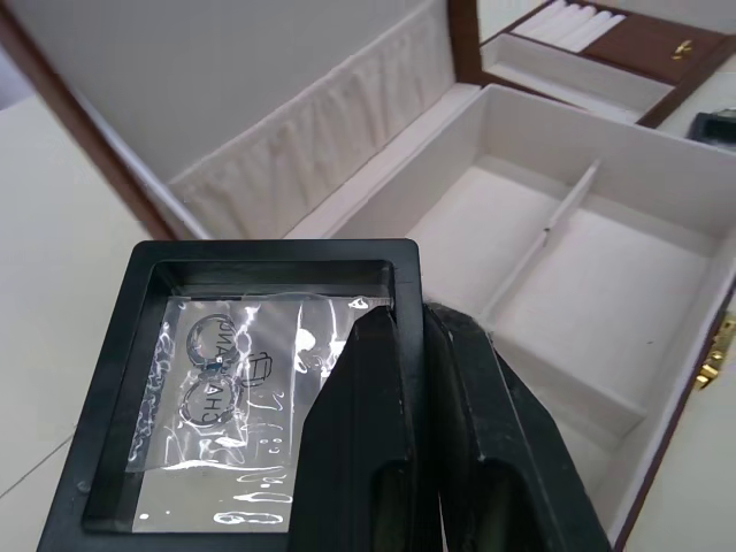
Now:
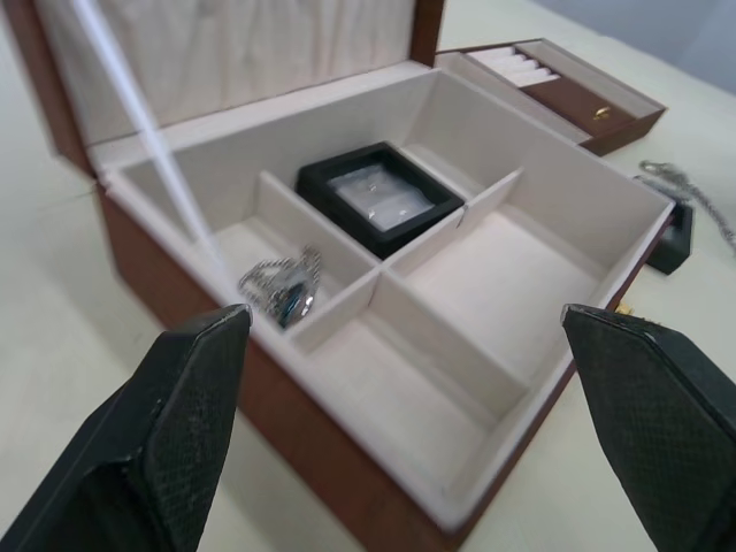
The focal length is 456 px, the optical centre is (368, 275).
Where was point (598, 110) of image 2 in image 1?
[678, 48]
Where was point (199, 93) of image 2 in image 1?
[288, 213]
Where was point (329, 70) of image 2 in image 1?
[386, 135]
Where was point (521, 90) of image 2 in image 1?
[581, 55]
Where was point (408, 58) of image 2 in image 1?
[456, 81]
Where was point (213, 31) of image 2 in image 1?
[285, 162]
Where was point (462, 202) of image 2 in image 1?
[544, 222]
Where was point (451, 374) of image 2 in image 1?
[568, 403]
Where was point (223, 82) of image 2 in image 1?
[304, 194]
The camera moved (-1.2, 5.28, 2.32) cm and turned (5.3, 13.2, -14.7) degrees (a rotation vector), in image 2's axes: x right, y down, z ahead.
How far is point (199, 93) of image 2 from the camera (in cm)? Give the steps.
Match in image 1: (288, 213)
Lens distortion: small
Corrected for the turn = (288, 213) rotated by (-5.3, -13.2, 14.7) degrees = (190, 219)
Parallax in y = 219 − 93 = 126 px
Pixels from centre = 219 − 275 = -56 px
Depth = (focal length × move down − pixels from centre × move ahead) / parallax = (456 × 5.28 − (-56) × 2.32) / 126 = (2407.68 − (-129.92)) / 126 = 2537.6 / 126 = 20.1 cm
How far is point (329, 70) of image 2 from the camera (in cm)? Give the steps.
Match in image 1: (386, 135)
Lens distortion: small
Corrected for the turn = (386, 135) rotated by (-5.3, -13.2, 14.7) degrees = (311, 174)
Parallax in y = 174 − 70 = 104 px
Pixels from centre = 174 − 275 = -101 px
Depth = (focal length × move down − pixels from centre × move ahead) / parallax = (456 × 5.28 − (-101) × 2.32) / 104 = (2407.68 − (-234.32)) / 104 = 2642 / 104 = 25.4 cm
